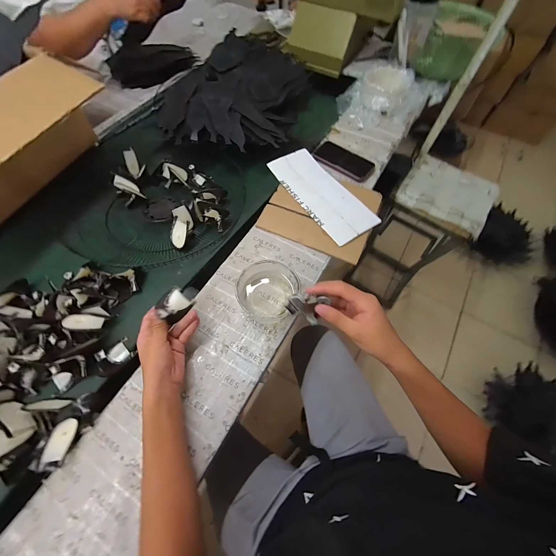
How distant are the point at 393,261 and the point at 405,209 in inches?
23.31

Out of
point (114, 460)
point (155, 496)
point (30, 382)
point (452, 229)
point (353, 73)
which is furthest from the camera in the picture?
point (353, 73)

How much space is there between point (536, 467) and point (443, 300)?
1579 mm

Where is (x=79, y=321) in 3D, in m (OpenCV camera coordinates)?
(-0.362, 0.079, 0.465)

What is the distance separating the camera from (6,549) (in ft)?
1.138

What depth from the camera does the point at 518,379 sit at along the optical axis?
1208 mm

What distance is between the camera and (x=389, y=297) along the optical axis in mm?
1433

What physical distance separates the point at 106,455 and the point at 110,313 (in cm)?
23.7

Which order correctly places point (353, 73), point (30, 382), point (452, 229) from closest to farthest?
1. point (30, 382)
2. point (452, 229)
3. point (353, 73)

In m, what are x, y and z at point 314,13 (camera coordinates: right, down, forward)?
(0.128, -0.917, 0.886)

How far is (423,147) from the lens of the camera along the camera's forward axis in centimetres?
98.2

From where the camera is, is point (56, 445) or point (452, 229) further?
point (452, 229)

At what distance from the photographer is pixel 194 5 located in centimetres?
177.1

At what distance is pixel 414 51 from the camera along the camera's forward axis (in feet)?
2.520

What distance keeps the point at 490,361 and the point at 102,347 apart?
1.628 meters

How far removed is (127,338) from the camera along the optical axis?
49.9 cm

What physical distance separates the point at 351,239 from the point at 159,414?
483mm

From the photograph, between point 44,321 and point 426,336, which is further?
point 426,336

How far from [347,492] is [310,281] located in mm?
364

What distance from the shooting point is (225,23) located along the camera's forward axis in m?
1.053

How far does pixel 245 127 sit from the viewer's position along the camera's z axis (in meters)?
0.720

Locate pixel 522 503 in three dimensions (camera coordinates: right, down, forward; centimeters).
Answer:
(22.6, 20.9, 23.6)

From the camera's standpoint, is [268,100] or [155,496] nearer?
[155,496]
